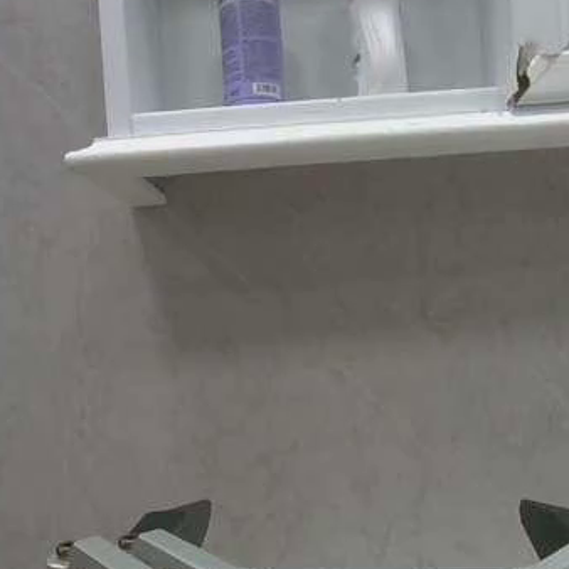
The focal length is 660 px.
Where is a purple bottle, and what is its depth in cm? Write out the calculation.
Pixel: (253, 61)
Edges: (220, 27), (281, 23)
Size in pixels = sqrt((281 - 220)^2 + (27 - 23)^2) = 61 px
Real size ≈ 4.3 cm
Depth = focal length * real size / size in pixels = 660 * 4.3 / 61 = 46.5 cm
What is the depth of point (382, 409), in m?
0.554
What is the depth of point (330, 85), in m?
0.544
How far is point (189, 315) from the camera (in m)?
0.557
